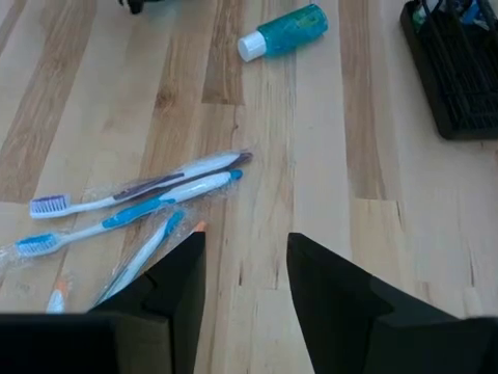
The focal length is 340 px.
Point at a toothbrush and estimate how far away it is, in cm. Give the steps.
Position in the image: (40, 244)
Edge pixels: (18, 252), (240, 175)
Span in pixels = √((240 - 18)² + (252 - 175)²) = 235 px
Actual span ≈ 18.3 cm
Depth = focal length · actual span / span in pixels = 340 · 18.3 / 235 = 26.5 cm
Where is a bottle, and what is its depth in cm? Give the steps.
Position in the image: (299, 27)
Edge pixels: (240, 53), (325, 16)
Span in pixels = √((325 - 240)² + (53 - 16)²) = 93 px
Actual span ≈ 9.3 cm
Depth = focal length · actual span / span in pixels = 340 · 9.3 / 93 = 34.0 cm
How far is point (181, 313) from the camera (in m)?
0.068
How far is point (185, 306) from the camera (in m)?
0.071
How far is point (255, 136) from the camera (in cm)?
30.0
